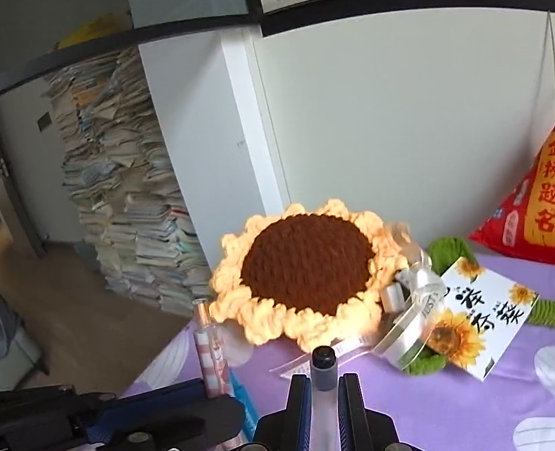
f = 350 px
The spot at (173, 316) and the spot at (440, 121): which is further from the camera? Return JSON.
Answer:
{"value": "spot at (173, 316)"}
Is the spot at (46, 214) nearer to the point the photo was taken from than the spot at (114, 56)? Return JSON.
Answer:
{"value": false}
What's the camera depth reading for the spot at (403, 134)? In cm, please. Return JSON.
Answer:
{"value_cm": 55.3}
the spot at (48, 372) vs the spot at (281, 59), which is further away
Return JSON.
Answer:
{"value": "spot at (48, 372)"}
